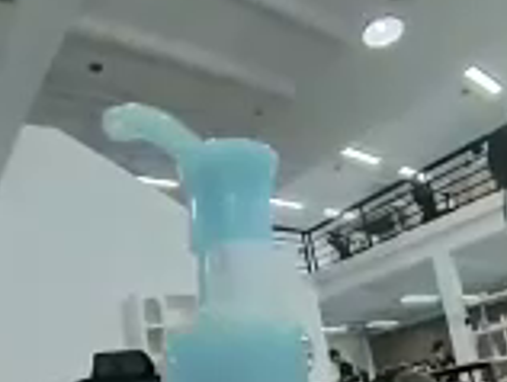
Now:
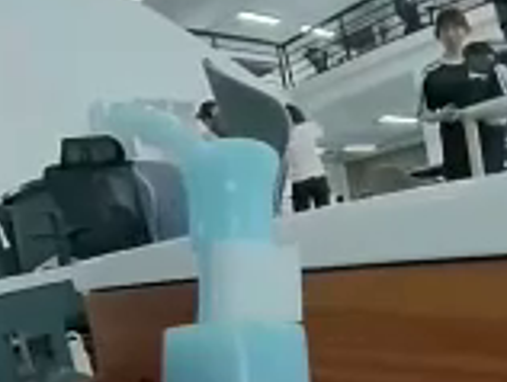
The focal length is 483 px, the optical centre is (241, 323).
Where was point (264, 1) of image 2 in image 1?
[291, 189]
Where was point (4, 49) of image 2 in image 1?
[46, 246]
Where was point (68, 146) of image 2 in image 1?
[100, 360]
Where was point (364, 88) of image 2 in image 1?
[386, 272]
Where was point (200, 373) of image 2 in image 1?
moved
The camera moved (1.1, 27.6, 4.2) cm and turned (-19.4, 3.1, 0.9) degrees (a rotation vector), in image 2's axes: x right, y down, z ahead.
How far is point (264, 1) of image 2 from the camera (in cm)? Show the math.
Same point in image 1: (291, 189)
Lens distortion: too large to triangulate
Depth ~ 652.8 cm
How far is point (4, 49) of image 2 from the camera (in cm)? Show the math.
Same point in image 1: (46, 246)
Lens distortion: too large to triangulate
Depth ~ 295.1 cm
